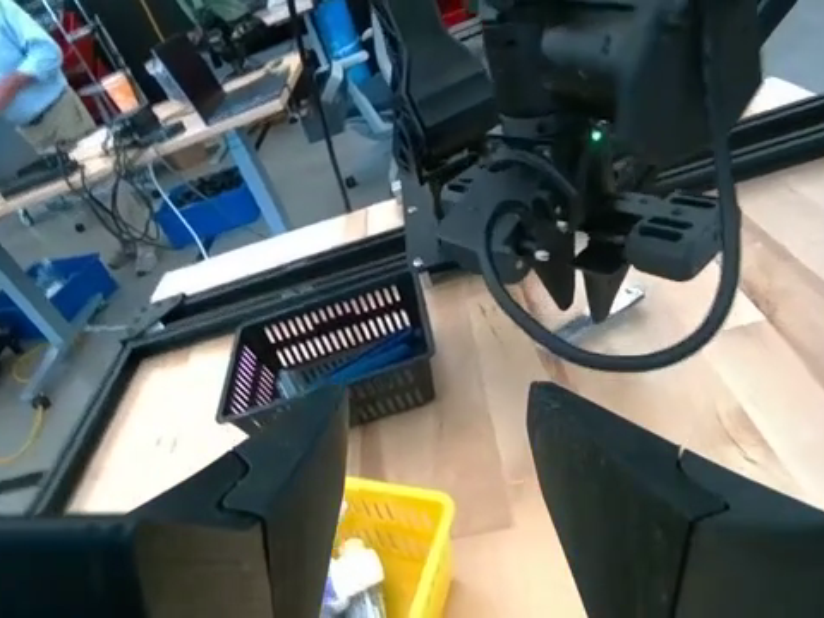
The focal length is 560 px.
Work out how far left or right the yellow bin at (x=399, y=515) is from the claw. Report lengths in centimetres.
0.7 centimetres to the left
From what the wrist cam shows, up or down to be dead-on the yellow bin?
a) down
b) up
a
tcp to the yellow bin along the approach axis, how far
a) 13.3 centimetres
b) 24.3 centimetres
a
